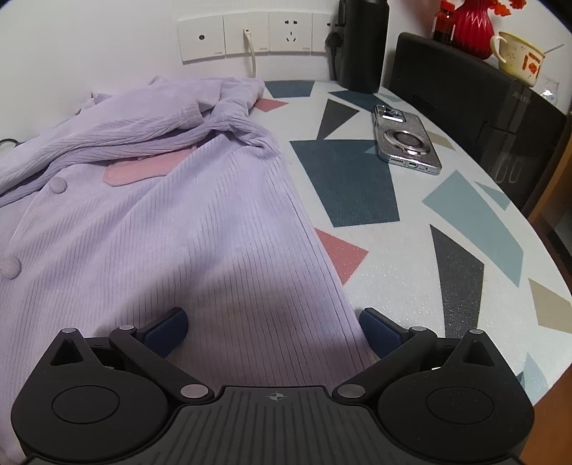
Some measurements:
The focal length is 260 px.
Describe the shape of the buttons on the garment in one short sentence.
The buttons are round.
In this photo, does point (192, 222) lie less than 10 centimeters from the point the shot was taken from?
No
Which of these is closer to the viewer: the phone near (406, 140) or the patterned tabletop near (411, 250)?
The patterned tabletop
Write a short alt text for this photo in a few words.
Gripper over lilac garment on table
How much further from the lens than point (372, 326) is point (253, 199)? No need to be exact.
8 centimeters
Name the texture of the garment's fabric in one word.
Ribbed
